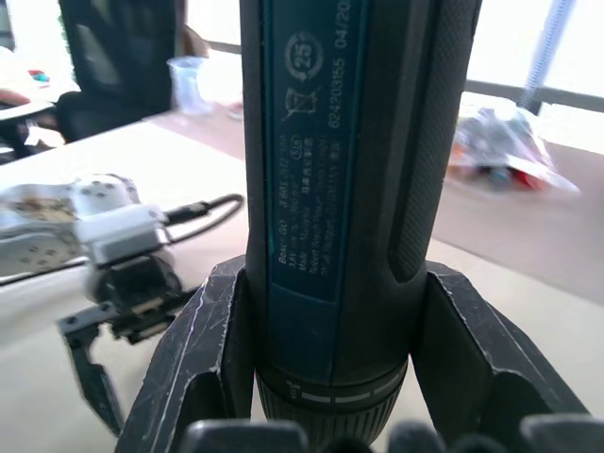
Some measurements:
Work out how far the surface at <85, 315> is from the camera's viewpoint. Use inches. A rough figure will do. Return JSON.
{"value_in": 9}
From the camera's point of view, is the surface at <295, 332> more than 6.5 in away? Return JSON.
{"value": false}
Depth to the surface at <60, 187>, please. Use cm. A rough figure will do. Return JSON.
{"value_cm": 29}
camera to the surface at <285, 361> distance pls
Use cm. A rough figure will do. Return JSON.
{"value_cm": 8}
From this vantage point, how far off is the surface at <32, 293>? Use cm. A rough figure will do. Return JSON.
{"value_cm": 33}
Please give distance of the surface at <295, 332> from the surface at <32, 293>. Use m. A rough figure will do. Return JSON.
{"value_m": 0.36}
